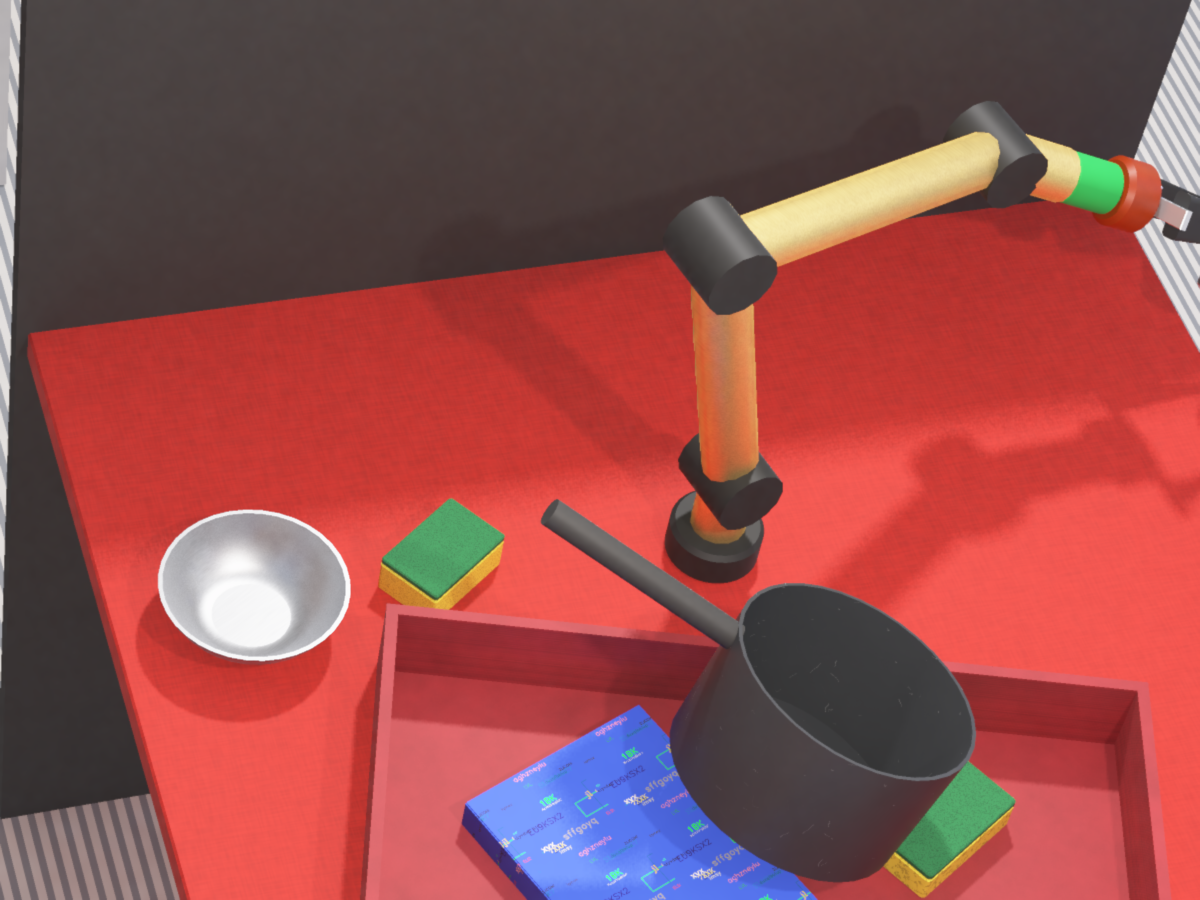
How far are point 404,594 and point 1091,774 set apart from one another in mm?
562

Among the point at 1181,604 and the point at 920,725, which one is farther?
the point at 1181,604

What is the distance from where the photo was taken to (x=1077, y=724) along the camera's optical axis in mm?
2796

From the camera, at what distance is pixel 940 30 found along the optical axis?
9.834 feet

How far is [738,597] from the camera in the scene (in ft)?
9.390

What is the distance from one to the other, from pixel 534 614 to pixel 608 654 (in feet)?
0.342

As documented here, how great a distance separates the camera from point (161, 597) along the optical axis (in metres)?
2.722

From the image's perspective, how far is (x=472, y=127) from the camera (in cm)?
291.1

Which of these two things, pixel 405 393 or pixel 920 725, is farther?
pixel 405 393

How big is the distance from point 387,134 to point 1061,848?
2.596 ft

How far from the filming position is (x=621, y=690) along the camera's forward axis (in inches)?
109.16

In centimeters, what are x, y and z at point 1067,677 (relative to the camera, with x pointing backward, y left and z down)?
(-276.0, -36.6, 17.8)

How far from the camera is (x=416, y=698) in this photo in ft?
9.005

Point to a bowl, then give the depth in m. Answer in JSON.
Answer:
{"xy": [254, 586], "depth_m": 2.792}

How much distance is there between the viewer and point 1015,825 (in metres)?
2.749

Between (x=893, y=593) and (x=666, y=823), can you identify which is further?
(x=893, y=593)

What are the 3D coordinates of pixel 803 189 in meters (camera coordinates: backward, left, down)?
(-3.102, -0.179, -0.229)

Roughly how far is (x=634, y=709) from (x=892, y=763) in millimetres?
203
